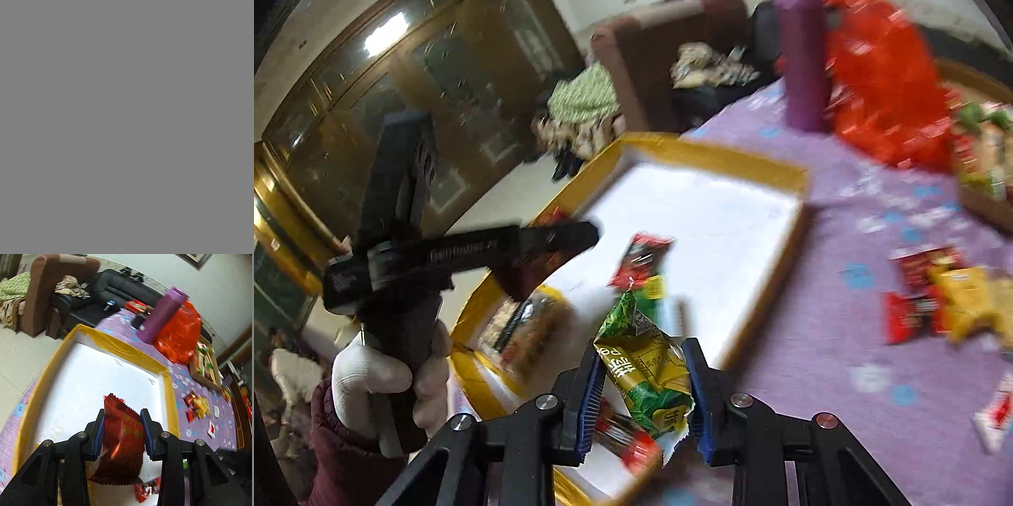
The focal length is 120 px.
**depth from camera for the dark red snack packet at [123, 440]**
The depth is 7.7 cm.

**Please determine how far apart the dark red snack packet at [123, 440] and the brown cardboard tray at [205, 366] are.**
About 51.8 cm, straight-line.

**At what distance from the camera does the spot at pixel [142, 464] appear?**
Looks like 15.9 cm.

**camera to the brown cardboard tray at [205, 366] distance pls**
The depth is 44.2 cm.

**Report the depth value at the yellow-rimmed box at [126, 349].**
24.3 cm or so.

